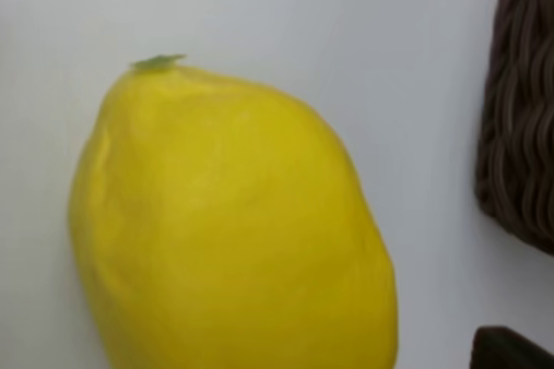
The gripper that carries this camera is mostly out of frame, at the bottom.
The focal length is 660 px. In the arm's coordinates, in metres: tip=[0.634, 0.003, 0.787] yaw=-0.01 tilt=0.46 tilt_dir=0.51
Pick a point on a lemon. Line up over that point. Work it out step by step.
Lemon: pixel (231, 264)
Spot straight below the gripper: (230, 365)
Error right in the picture ≈ 0.000 m
Error up in the picture ≈ 0.019 m
Picture right, in the arm's axes = (cos(yaw), sin(yaw)) = (cos(-0.01), sin(-0.01)) = (1.000, -0.010)
Picture up, in the arm's axes = (-sin(yaw), cos(yaw)) = (0.010, 1.000)
Move = error right * picture right + error up * picture up = 0.000 * (1.000, -0.010) + 0.019 * (0.010, 1.000) = (0.000, 0.019) m
Target = tip + move = (0.634, 0.003) + (0.000, 0.019) = (0.634, 0.022) m
Distance to move = sqrt(0.000^2 + 0.019^2) = 0.019 m
Already lined up (within 0.02 m)? 0.019 < 0.02, so yes
